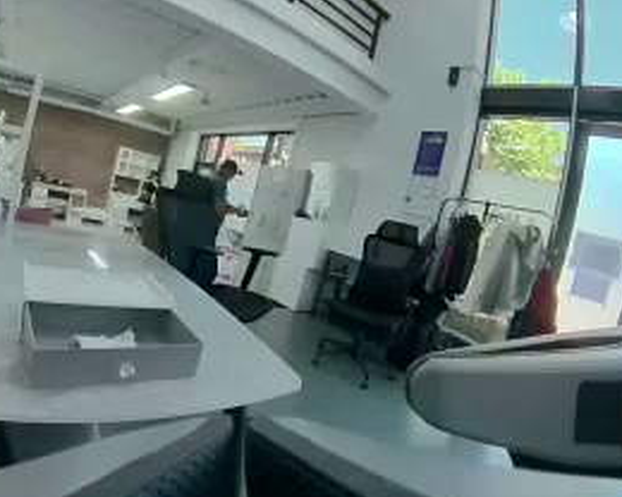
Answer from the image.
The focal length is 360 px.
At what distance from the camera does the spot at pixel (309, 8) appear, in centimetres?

332.6

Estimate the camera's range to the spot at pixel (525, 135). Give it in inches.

130.1

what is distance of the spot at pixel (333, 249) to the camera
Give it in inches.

161.0

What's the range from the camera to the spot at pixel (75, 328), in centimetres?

46.9

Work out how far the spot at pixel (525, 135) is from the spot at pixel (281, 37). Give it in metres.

2.483

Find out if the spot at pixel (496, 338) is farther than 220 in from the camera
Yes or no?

No

